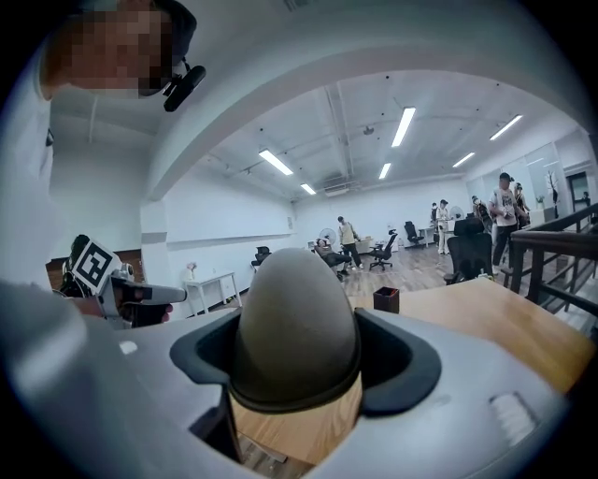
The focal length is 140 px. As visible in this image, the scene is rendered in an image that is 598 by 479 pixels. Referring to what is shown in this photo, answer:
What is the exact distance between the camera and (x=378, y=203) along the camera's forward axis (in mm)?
5654

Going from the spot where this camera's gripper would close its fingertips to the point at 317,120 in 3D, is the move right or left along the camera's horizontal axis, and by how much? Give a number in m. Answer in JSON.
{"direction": "right", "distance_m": 0.413}

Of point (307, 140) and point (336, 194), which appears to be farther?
point (336, 194)

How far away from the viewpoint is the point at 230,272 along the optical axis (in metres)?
2.72

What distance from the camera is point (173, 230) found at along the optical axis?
2.13m

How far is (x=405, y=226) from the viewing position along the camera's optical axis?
5.32 m

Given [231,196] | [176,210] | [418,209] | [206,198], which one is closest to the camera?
[176,210]

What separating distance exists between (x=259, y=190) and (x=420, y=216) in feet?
22.17

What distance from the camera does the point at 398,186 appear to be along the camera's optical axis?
17.202ft

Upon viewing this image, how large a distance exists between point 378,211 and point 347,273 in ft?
11.65

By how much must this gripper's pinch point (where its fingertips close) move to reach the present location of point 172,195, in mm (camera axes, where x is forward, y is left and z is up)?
(2017, 2410, 958)

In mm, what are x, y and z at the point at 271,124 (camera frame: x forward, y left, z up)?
(2378, 541, 2386)

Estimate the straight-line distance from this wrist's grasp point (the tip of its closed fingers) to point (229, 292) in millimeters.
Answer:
3737

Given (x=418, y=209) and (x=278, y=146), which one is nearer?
(x=278, y=146)

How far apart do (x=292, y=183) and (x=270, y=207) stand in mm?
1333

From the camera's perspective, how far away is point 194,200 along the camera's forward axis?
258.6cm

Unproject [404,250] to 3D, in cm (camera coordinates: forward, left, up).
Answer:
(537.5, -466.2, -36.0)

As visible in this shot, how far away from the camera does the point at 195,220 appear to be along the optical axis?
2591 millimetres

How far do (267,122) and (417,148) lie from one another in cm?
520.2

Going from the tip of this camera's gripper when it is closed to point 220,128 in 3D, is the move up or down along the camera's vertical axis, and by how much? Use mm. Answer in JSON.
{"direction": "up", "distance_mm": 1013}

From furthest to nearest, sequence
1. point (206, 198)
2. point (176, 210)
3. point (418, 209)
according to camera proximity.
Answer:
point (418, 209)
point (206, 198)
point (176, 210)

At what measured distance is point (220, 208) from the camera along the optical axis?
3.24 meters

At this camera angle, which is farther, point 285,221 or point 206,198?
point 285,221

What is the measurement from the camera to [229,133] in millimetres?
1006

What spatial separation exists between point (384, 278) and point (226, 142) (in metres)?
4.67

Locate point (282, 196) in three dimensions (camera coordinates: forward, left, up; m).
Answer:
(6.270, 0.703, 2.060)

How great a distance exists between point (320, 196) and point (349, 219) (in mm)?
1755
